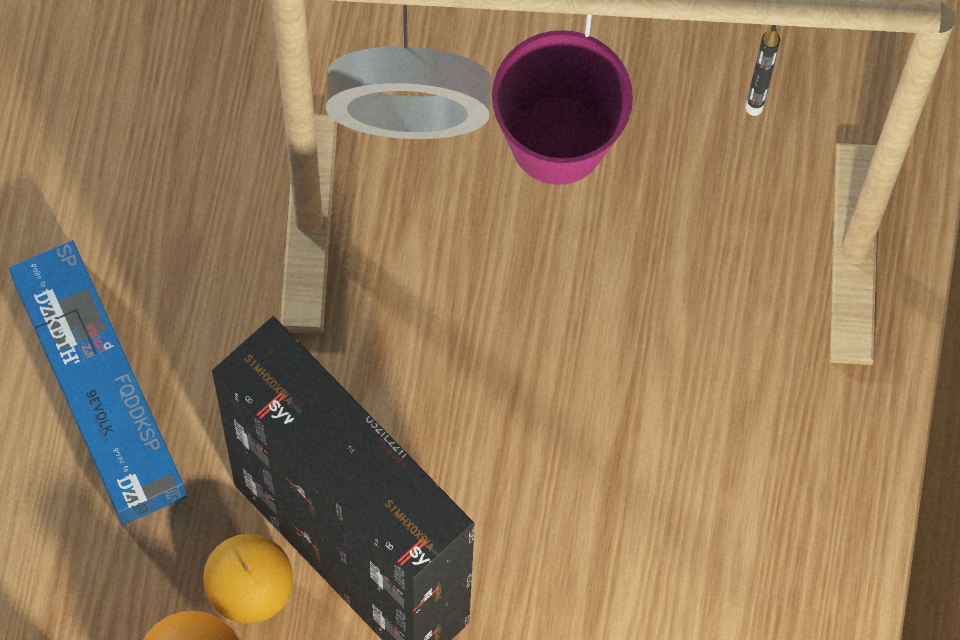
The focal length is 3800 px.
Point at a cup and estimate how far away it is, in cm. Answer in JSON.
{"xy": [561, 104], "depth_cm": 236.5}
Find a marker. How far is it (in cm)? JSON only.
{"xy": [763, 72], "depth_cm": 232.8}
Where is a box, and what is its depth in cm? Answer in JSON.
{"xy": [344, 490], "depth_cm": 233.0}
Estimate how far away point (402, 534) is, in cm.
232.2
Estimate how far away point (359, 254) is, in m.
2.682
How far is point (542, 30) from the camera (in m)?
2.732
